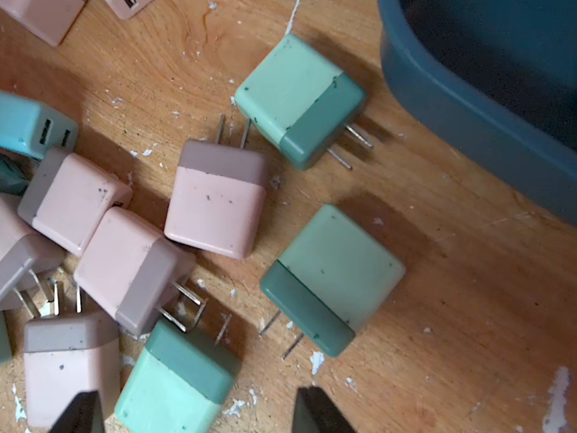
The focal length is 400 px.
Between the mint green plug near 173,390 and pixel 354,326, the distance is 0.080 meters.
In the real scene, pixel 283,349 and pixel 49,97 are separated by 0.189 meters, point to point.
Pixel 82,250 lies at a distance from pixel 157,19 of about 0.131 meters.
